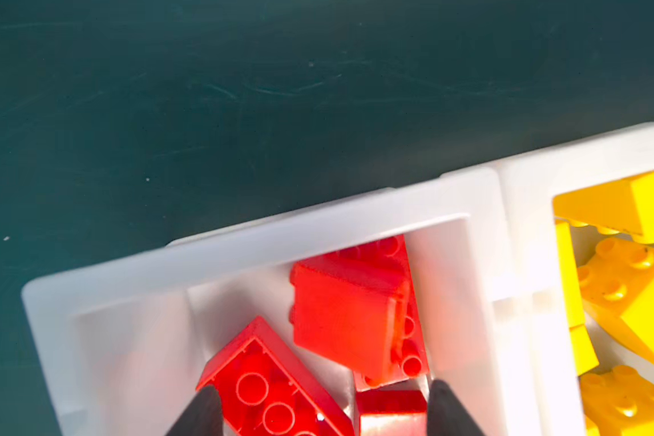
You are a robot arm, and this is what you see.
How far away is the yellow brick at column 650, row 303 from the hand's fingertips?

The yellow brick at column 650, row 303 lies roughly 14.4 centimeters from the fingertips.

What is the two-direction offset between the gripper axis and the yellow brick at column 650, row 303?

The alignment correction needed for the yellow brick at column 650, row 303 in the end effector's frame is 13.2 centimeters to the right and 2.5 centimeters down.

